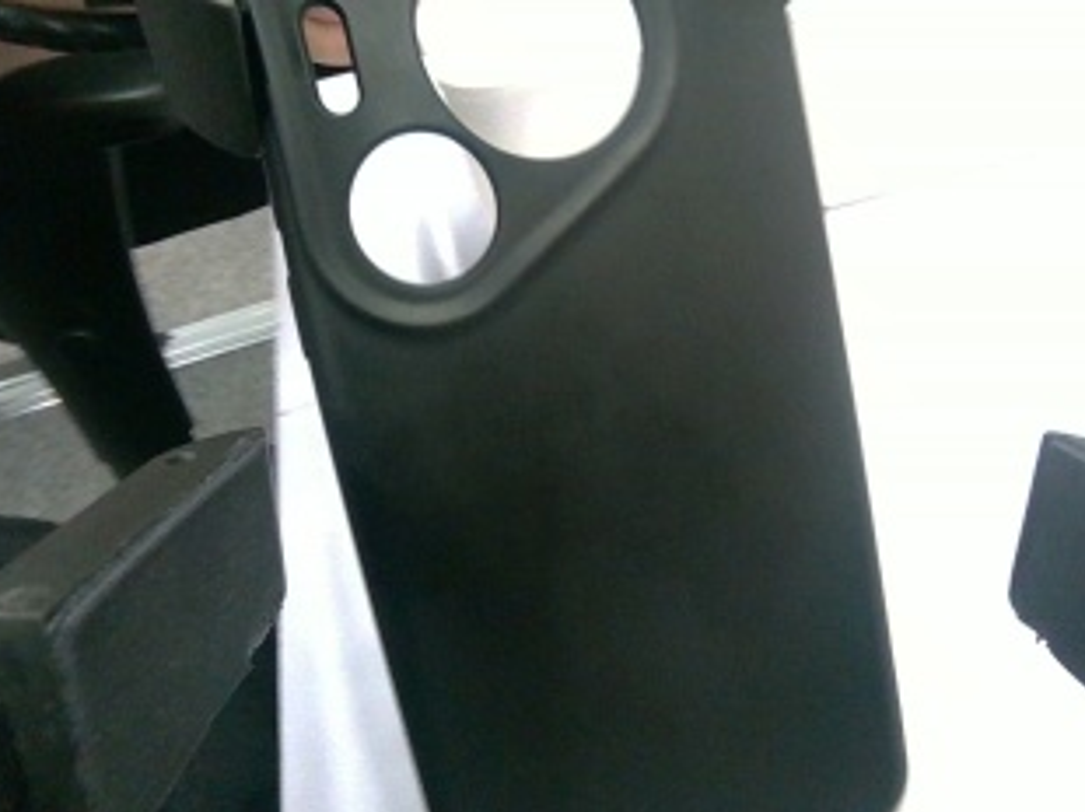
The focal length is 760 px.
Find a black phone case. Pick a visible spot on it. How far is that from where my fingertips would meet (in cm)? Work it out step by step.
Where the fingertips would meet: at (632, 463), depth: about 11.2 cm
Black phone case: at (586, 404), depth: about 8.8 cm
Ahead = object depth - fingertip depth = 8.8 - 11.2 = -2.4 cm
Right of the fingertips: about -0.7 cm
Down from the fingertips: about -0.8 cm
Distance = sqrt(ahead^2 + right^2 + down^2) = sqrt((-2.4)^2 + (-0.7)^2 + (-0.8)^2) = 2.6 cm
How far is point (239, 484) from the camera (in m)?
0.096
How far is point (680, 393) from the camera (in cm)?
9.1
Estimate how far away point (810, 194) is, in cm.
9.1
